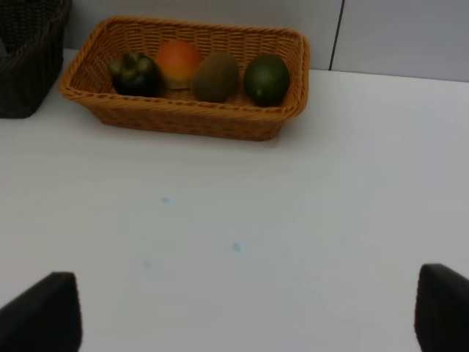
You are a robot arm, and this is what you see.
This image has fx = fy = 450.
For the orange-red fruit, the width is 2.2 inches.
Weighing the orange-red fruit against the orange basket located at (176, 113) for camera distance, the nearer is the orange basket.
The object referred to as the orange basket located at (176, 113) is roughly 11.7 inches long.
